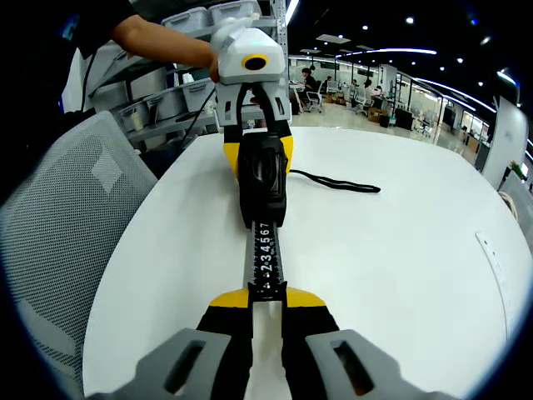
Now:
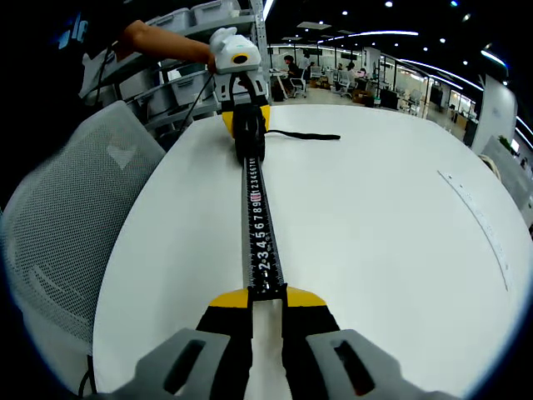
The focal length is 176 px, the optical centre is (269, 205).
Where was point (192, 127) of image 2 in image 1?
[194, 145]
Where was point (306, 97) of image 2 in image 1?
[322, 113]
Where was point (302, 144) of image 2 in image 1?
[332, 196]
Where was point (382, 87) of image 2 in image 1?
[398, 106]
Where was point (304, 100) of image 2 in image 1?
[319, 116]
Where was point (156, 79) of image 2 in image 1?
[169, 81]
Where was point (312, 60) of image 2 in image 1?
[329, 74]
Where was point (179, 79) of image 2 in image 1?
[191, 84]
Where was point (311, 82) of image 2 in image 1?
[327, 96]
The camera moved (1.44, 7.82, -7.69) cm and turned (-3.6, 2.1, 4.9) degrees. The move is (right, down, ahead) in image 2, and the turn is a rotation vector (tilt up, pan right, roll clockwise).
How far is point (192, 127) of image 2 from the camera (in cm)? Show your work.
Same point in image 1: (194, 145)
Lens distortion: too large to triangulate
Estimated depth ≈ 47.7 cm
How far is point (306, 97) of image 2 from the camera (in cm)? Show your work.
Same point in image 1: (322, 113)
Lens distortion: too large to triangulate
Estimated depth ≈ 380.2 cm
